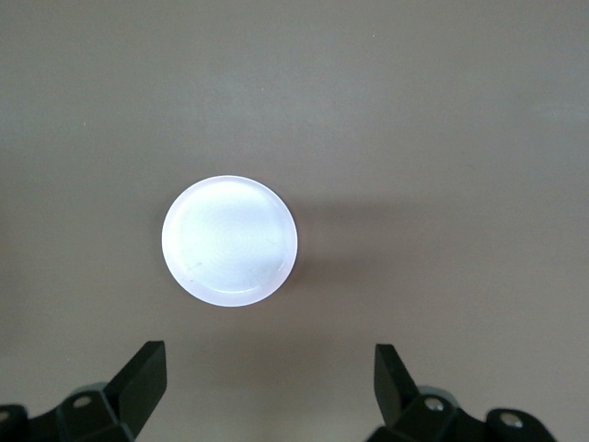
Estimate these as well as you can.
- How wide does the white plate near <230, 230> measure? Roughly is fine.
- It measures about 18 cm.
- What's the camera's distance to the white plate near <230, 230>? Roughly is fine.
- 50 cm from the camera.
